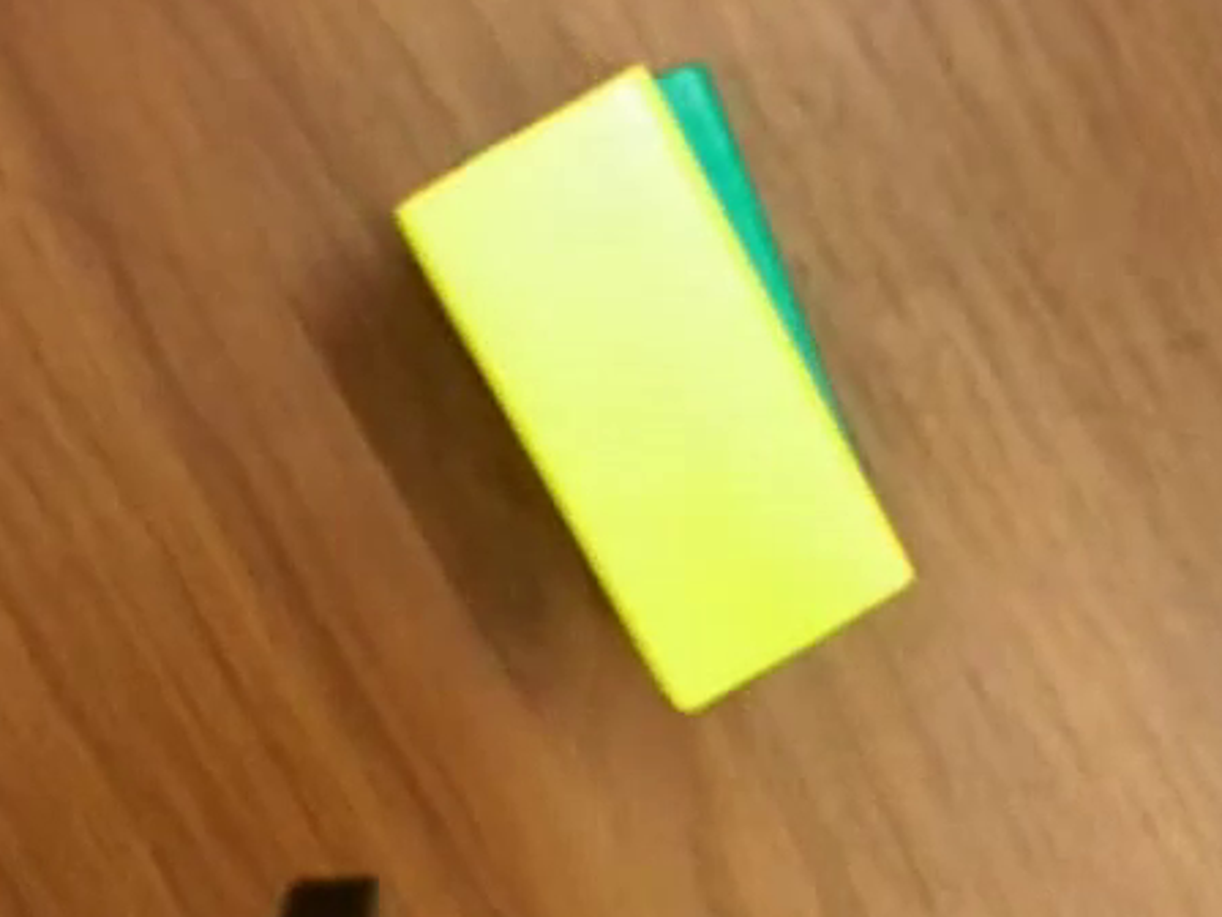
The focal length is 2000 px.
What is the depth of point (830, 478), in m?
0.20
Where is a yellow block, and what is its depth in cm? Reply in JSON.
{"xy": [565, 230], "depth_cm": 19.7}
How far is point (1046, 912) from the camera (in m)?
0.26
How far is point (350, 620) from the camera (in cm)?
24.7
